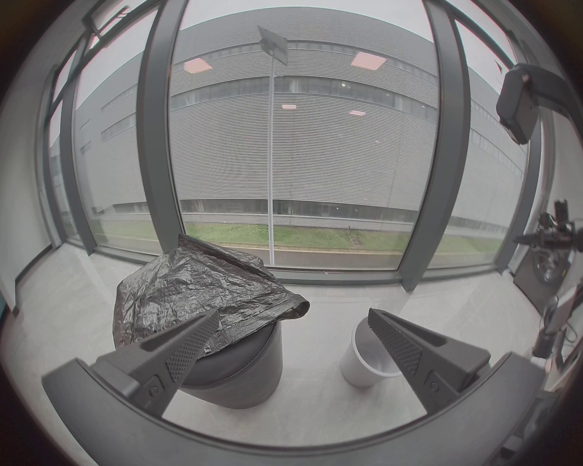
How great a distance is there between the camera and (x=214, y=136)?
24.35 inches

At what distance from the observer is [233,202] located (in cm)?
77.2

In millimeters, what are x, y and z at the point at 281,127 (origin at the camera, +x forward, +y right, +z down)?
(603, -41, -461)

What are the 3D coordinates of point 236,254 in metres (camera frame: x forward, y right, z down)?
(0.322, -0.116, 0.045)

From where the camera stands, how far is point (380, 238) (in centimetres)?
83.8

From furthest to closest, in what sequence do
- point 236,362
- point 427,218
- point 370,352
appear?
1. point 427,218
2. point 370,352
3. point 236,362

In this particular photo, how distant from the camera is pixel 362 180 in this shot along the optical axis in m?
0.694

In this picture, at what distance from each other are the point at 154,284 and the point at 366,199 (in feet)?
2.807

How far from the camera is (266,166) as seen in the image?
0.684 meters

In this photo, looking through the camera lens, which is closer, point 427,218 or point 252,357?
point 252,357

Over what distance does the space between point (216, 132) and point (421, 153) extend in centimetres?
101.0

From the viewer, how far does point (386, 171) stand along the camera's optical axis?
0.665 meters

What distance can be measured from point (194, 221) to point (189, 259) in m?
0.625

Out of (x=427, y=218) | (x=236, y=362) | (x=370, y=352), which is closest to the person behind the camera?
(x=236, y=362)

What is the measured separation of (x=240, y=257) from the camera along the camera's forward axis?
312 mm

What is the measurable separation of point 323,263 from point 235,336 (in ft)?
2.586

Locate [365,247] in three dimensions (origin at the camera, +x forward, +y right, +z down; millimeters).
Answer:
(871, 434, 80)

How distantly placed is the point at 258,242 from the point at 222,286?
0.619 m

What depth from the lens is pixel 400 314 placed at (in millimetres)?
694

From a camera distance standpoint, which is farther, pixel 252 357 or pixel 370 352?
pixel 370 352

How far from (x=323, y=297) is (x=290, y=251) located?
320 millimetres

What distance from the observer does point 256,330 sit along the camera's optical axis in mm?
212

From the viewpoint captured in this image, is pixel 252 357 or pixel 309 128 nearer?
pixel 252 357
